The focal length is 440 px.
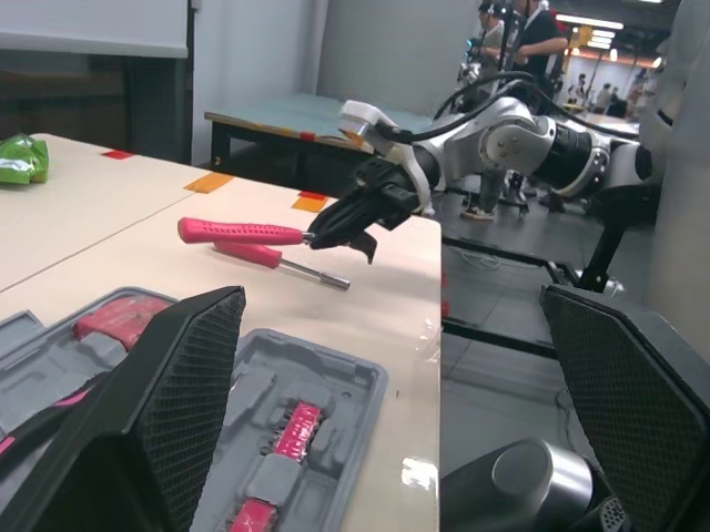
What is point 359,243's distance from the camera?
42.6 centimetres

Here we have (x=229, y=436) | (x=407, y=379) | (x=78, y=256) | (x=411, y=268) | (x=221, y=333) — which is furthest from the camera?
(x=411, y=268)

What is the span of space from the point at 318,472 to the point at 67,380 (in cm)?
17.5

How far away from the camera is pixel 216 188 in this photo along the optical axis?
28.40 inches

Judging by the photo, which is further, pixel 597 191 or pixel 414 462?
pixel 597 191

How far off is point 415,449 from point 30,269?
39.1 centimetres

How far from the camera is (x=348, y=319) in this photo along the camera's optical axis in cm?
43.1

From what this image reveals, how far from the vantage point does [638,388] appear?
6.9cm

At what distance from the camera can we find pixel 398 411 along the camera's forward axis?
12.94 inches

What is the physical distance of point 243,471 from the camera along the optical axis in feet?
0.811

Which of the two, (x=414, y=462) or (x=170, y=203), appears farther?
(x=170, y=203)

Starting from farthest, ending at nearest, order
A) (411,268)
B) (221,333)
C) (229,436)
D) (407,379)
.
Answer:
(411,268)
(407,379)
(229,436)
(221,333)

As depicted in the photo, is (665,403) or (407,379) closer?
(665,403)

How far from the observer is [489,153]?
40.2cm

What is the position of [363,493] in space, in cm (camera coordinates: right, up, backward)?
(0.3, -13.5, -26.1)

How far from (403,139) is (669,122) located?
0.208m

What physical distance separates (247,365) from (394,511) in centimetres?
14.5

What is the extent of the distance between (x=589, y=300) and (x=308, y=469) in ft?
0.725

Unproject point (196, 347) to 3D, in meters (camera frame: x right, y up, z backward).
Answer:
(-0.027, -0.013, -0.074)

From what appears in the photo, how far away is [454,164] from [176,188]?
0.462 metres

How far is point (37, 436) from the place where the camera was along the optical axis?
239 millimetres

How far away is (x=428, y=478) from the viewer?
280 millimetres

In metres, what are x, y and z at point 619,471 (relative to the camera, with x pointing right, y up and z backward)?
(0.044, -0.034, -0.074)
